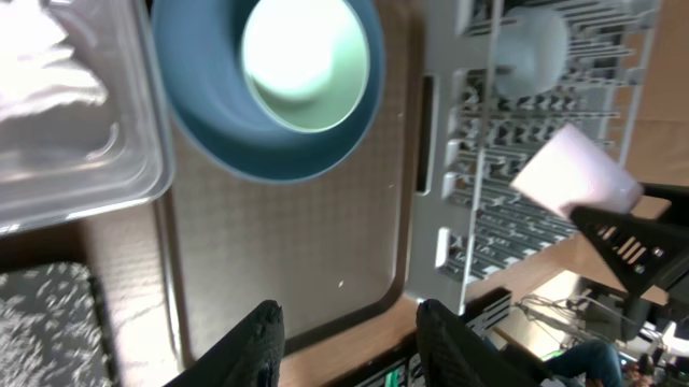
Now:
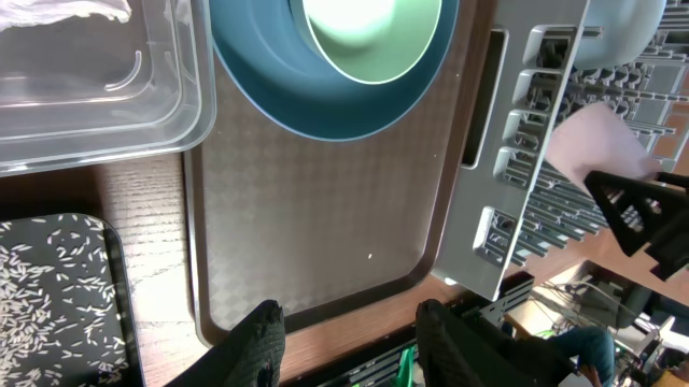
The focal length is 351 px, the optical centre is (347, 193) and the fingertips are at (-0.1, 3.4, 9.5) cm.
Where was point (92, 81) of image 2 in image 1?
[76, 151]
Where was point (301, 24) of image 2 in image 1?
[247, 91]
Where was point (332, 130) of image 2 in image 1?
[288, 173]
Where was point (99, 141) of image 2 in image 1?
[81, 200]
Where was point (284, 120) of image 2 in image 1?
[244, 169]
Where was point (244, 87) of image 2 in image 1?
[206, 145]
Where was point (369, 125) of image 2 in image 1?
[321, 165]
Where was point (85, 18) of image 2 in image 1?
[68, 105]
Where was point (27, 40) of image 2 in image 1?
[22, 126]
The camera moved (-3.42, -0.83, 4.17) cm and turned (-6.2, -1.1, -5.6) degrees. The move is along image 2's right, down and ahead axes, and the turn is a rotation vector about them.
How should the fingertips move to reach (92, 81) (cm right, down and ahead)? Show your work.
In image 1: (76, 151)
Lens distortion: small
Without the rotation = (76, 151) rotated by (6.2, 1.1, 5.6) degrees = (88, 86)
Disparity in y = 86 - 81 = 5 px, too small to triangulate
Estimated depth: about 20.6 cm
Right of the camera: about -15.2 cm
Down from the camera: about -6.7 cm
From the fingertips = (right, down, depth) - fingertips = (-15.2, -6.7, 20.6) - (-0.1, 3.4, 9.5) = (-15.1, -10.1, 11.1) cm
Between the fingers? no
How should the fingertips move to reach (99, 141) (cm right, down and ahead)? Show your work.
In image 1: (81, 200)
Lens distortion: small
Without the rotation = (81, 200) rotated by (6.2, 1.1, 5.6) degrees = (92, 137)
Disparity in x = 92 - 99 = -7 px, too small to triangulate
Estimated depth: about 15.1 cm
Right of the camera = (x - centre x) * depth / focal length = (99 - 347) * 15.1 / 351 = -10.7 cm
Down from the camera = (y - centre y) * depth / focal length = (141 - 193) * 15.1 / 351 = -2.2 cm
From the fingertips = (right, down, depth) - fingertips = (-10.7, -2.2, 15.1) - (-0.1, 3.4, 9.5) = (-10.6, -5.6, 5.6) cm
Between the fingers? no
